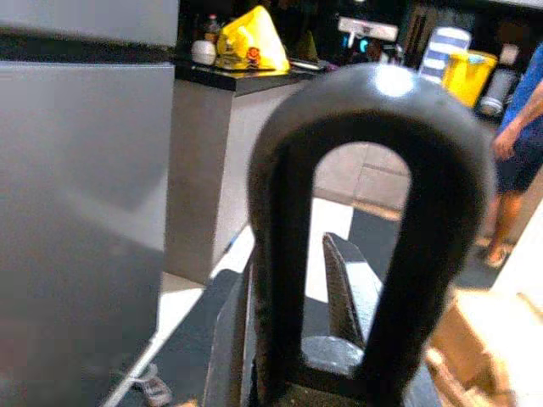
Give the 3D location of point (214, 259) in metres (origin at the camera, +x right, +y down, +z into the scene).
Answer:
(-0.220, 0.234, 1.329)

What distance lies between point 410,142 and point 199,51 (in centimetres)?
133.3

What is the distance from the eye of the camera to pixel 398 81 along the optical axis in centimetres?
6.7

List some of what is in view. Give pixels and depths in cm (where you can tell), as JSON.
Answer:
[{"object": "black loop handle", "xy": [373, 220]}, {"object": "counter", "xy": [229, 127], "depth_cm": 105.1}]

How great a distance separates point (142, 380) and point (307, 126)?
108.3 cm

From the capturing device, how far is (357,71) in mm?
68

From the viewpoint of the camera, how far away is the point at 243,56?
4.671 ft

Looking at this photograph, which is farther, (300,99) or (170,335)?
(170,335)

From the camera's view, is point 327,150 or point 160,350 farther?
point 160,350

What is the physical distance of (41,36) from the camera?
0.447 m

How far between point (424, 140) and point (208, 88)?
1.010m

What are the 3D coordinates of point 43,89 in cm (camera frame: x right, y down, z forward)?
(-31.3, -15.2, 47.1)

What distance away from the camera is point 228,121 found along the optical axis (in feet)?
3.387

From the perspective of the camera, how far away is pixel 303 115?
6.6 centimetres

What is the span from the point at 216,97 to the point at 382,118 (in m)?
1.005

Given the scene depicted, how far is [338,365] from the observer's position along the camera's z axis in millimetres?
68

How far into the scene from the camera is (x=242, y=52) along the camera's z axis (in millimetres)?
1415
